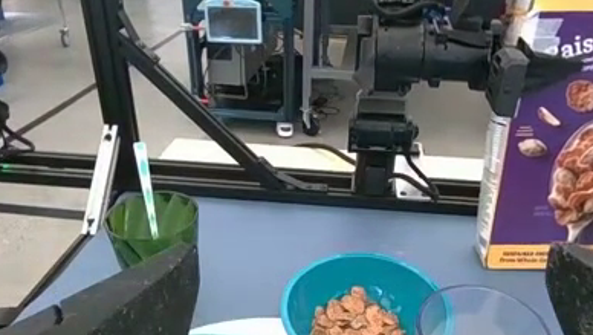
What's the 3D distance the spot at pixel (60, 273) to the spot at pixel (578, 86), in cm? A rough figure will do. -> 58 centimetres.
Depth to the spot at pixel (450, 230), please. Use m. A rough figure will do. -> 0.63 metres.
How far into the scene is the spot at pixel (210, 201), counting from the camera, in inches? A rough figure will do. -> 27 inches.
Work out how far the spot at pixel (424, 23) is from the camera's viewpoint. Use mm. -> 479 millimetres.
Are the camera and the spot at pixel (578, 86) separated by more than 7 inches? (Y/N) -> Y.
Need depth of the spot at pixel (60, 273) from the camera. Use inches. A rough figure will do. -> 22 inches.
